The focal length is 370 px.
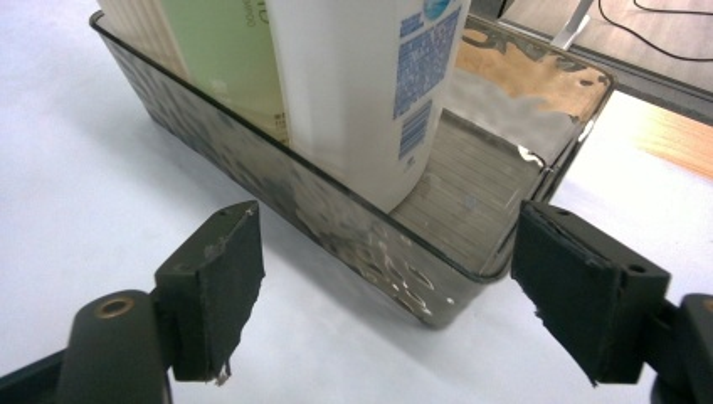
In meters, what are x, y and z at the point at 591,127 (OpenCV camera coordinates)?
(0.112, -0.036, 0.173)

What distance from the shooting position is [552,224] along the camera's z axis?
0.083 metres

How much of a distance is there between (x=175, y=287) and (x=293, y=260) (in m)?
0.149

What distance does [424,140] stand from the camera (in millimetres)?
207

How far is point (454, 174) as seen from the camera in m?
0.250

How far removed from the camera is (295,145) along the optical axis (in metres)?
0.165

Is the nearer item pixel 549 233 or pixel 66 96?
pixel 549 233

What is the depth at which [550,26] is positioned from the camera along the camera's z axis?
143.9 cm

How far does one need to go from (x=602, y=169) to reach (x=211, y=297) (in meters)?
0.277

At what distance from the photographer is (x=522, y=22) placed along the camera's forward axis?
4.747 feet

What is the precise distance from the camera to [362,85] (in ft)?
0.439

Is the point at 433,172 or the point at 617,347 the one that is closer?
the point at 617,347

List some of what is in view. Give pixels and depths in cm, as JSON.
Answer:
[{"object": "tray", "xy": [370, 241], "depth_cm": 16.6}]

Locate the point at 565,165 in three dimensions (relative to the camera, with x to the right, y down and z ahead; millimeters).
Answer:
(92, -16, 160)

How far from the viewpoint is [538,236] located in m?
0.085

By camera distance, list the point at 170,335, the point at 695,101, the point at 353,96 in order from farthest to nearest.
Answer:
the point at 695,101
the point at 353,96
the point at 170,335

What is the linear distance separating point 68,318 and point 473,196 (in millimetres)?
244

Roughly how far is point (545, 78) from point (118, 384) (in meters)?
0.247
